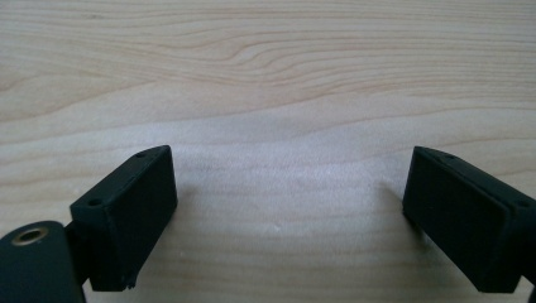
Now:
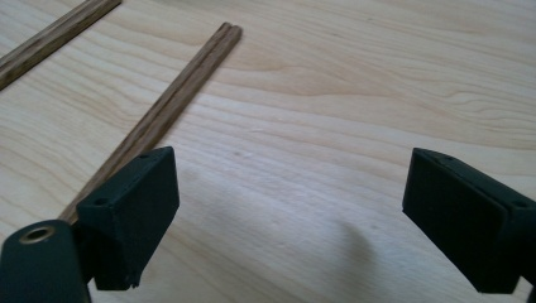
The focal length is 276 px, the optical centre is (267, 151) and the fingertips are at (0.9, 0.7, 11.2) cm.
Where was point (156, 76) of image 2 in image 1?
out of view
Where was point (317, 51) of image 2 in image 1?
[68, 46]
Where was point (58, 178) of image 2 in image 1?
out of view
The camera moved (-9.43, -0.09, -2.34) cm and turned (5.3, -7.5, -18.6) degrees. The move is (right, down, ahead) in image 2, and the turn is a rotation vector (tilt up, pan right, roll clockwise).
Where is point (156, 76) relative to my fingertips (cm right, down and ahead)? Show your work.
Same point in image 1: out of view, so can't triangulate
Depth by eye: about 15.8 cm
Right of the camera = (x - centre x) * depth / focal length = (156 - 267) * 15.8 / 276 = -6.4 cm
Down from the camera = (y - centre y) * depth / focal length = (76 - 151) * 15.8 / 276 = -4.3 cm
Offset = (right, down, depth) - fingertips = (-6.4, -4.3, 15.8) - (0.9, 0.7, 11.2) = (-7.3, -5.0, 4.6) cm
Would the fingertips close on that exact spot? no
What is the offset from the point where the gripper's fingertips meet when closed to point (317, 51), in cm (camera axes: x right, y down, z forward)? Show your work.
Same point in image 1: (68, 46)
Lens distortion: small
Corrected for the turn = (68, 46) rotated by (-5.3, 7.5, 18.6) degrees = (158, 34)
Shift in x = 158 - 317 = -159 px
Pixels from centre = 158 - 267 = -109 px
Depth = (focal length * move right - pixels from centre * move ahead) / shift = (276 * (-9.43) - (-109) * (-2.34)) / (-159) = (-2602.68 - 255.06) / (-159) = -2857.74 / (-159) = 18.0 cm
Right of the camera = (x - centre x) * depth / focal length = (317 - 267) * 18.0 / 276 = 3.3 cm
Down from the camera = (y - centre y) * depth / focal length = (51 - 151) * 18.0 / 276 = -6.5 cm
Offset = (right, down, depth) - fingertips = (3.3, -6.5, 18.0) - (0.9, 0.7, 11.2) = (2.4, -7.2, 6.8) cm
Would the fingertips close on that exact spot? no
